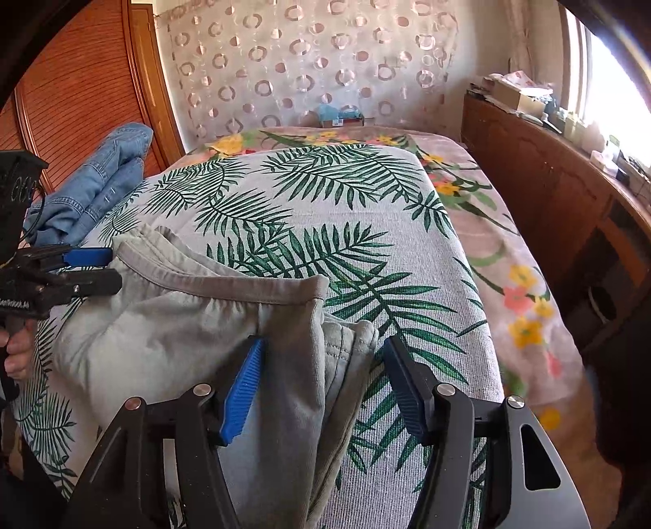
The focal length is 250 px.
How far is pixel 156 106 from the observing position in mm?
1391

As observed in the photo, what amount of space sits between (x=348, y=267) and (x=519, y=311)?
0.470 metres

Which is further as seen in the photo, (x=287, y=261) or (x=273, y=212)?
(x=273, y=212)

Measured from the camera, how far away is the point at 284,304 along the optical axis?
0.444 feet

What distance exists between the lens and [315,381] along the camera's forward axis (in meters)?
0.107

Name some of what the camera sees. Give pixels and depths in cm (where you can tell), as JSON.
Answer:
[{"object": "wooden sideboard", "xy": [549, 183]}, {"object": "wooden wardrobe", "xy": [81, 89]}, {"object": "floral blanket", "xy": [508, 285], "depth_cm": 46.5}]

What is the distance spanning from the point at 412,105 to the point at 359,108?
401mm

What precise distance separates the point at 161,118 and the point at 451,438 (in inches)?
97.06

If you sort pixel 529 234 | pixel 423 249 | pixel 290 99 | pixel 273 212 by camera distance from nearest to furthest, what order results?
pixel 423 249 < pixel 273 212 < pixel 529 234 < pixel 290 99

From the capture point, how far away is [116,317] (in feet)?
0.451

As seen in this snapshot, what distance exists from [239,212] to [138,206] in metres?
0.200

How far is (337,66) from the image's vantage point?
1357 mm

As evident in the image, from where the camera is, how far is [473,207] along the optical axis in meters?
0.657

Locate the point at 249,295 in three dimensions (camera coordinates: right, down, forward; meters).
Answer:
(-0.042, 0.009, 0.140)

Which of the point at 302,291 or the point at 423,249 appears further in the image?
the point at 423,249

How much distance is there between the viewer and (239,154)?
1.040m

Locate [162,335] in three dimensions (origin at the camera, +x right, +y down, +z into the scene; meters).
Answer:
(-0.098, 0.034, 0.131)

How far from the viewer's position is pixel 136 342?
0.126 meters
